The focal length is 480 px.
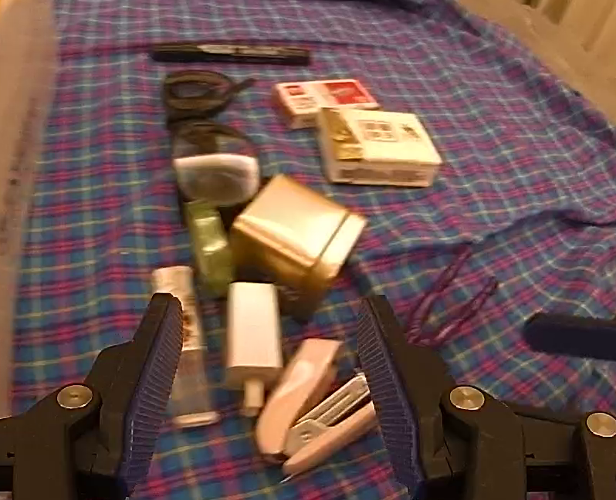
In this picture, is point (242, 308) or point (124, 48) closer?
point (242, 308)

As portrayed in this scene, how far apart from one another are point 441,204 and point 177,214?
0.166 meters

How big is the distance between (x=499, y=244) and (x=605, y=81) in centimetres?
45.7

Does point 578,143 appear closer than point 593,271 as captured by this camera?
No

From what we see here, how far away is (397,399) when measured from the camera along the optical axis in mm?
87

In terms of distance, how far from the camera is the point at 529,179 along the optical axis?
349 millimetres

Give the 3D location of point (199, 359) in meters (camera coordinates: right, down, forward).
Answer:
(-0.048, 0.050, 0.209)

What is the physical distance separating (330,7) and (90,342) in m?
0.419

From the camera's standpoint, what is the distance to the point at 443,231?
0.283m

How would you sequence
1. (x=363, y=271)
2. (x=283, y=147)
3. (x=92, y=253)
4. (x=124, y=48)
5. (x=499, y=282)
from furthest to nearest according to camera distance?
1. (x=124, y=48)
2. (x=283, y=147)
3. (x=499, y=282)
4. (x=363, y=271)
5. (x=92, y=253)

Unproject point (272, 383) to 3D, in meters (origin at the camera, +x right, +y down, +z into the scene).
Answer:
(-0.014, 0.056, 0.194)

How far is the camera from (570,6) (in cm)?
156.3

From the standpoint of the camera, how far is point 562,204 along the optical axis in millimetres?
343

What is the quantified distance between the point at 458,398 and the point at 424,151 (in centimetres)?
24.4

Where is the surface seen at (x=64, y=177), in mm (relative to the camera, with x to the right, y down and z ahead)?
(-143, -40, 253)

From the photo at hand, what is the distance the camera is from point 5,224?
0.188 meters

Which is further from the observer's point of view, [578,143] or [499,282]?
[578,143]

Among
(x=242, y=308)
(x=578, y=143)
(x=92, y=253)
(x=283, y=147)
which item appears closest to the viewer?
(x=242, y=308)

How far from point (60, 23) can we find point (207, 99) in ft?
0.635

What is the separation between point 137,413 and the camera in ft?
0.257

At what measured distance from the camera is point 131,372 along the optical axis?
0.283 ft

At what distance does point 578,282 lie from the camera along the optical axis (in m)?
0.270

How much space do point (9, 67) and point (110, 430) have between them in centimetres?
18.9
